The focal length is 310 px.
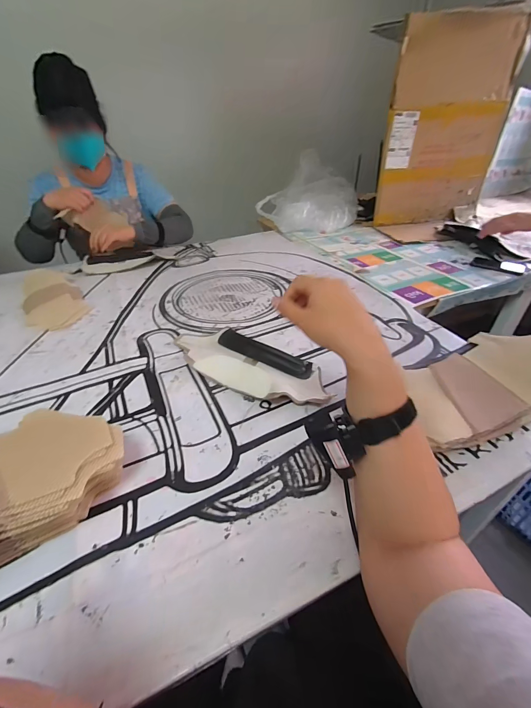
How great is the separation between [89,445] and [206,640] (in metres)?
0.25

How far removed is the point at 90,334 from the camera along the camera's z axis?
2.410ft

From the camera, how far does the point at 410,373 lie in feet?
1.55

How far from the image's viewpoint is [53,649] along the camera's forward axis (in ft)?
0.99

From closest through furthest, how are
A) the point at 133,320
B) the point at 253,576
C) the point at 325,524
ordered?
the point at 253,576 < the point at 325,524 < the point at 133,320

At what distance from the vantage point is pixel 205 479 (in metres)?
0.44

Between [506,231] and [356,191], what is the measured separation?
666mm

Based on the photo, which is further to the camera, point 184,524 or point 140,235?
point 140,235

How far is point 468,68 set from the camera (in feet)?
3.28

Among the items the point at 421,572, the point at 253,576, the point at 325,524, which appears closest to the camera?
the point at 421,572

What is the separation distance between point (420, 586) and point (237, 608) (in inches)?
7.22

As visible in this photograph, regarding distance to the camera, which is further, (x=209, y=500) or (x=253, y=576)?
(x=209, y=500)

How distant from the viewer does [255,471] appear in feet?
1.47

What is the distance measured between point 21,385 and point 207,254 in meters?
0.74

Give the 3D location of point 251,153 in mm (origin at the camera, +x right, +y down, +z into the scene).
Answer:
(-61, -884, 1364)

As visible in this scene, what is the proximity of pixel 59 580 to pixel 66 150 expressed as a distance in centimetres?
122.0

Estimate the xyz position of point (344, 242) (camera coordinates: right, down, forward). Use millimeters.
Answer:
(297, -420, 1163)

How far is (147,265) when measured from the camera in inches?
42.89

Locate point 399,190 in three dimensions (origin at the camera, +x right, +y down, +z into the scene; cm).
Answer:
(53.2, -64.8, 122.7)

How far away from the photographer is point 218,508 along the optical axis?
1.330 ft

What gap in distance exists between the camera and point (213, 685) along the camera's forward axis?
35.8cm

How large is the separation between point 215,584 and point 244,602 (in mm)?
36

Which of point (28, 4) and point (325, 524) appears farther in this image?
point (28, 4)
